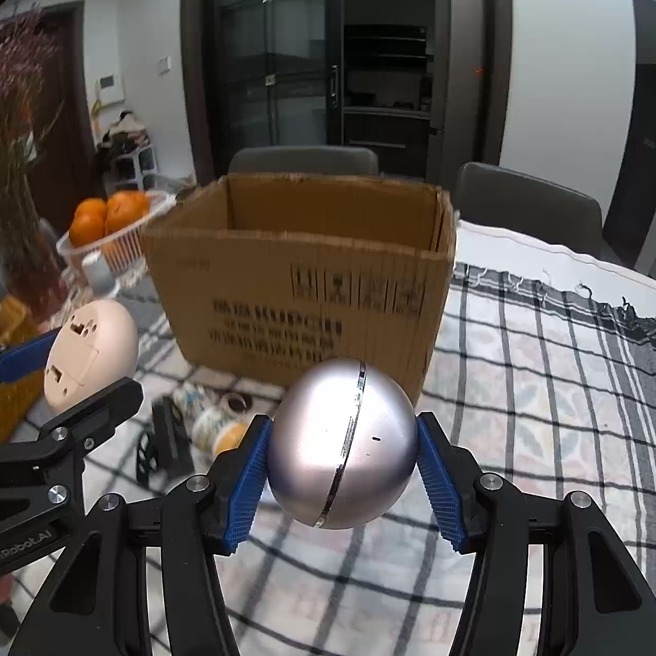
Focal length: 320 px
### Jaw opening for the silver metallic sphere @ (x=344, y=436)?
The estimated width of the silver metallic sphere @ (x=344, y=436) is 50 mm.

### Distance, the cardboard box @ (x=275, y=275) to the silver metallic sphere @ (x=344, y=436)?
As the crow flies, the cardboard box @ (x=275, y=275) to the silver metallic sphere @ (x=344, y=436) is 128 mm.

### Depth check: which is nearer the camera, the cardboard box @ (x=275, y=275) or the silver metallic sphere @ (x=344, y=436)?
Of the cardboard box @ (x=275, y=275) and the silver metallic sphere @ (x=344, y=436), the lower depth value goes to the silver metallic sphere.

